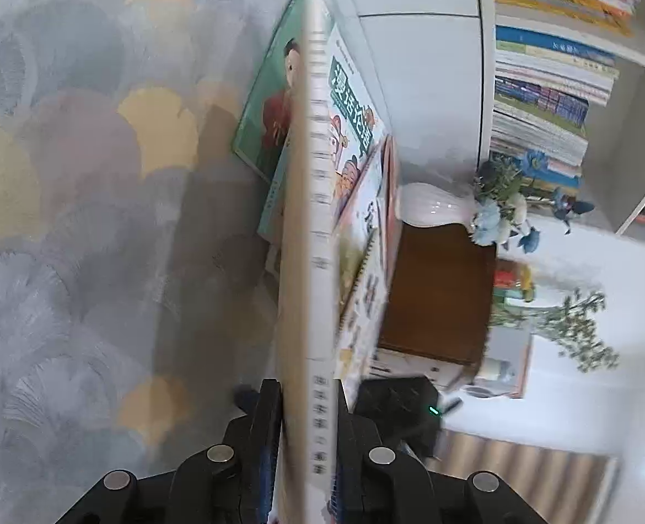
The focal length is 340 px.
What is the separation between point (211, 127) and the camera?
0.542ft

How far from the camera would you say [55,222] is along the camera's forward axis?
0.309ft

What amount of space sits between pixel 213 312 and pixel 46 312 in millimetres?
103

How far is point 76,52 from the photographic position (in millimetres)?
85

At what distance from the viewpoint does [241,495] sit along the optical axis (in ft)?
0.193

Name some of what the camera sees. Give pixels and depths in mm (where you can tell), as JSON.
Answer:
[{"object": "brown box", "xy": [437, 293], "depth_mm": 718}, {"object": "tan book", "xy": [310, 276]}]

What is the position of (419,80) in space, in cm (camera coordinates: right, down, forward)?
(15.7, -29.5, 47.5)

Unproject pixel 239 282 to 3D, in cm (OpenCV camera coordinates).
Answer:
(-5.2, 1.3, 21.0)

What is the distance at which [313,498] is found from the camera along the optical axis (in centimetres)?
6.8

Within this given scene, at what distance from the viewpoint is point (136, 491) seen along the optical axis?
53 mm

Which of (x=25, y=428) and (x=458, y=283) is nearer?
(x=25, y=428)

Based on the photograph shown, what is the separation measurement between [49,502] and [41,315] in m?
0.086

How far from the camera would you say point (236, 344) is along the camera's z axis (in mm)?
213

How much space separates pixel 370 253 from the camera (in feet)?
1.190

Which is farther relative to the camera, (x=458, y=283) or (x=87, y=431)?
(x=458, y=283)

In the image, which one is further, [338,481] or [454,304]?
[454,304]

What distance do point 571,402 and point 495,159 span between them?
1.766 m

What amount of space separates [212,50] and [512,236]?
72.3cm
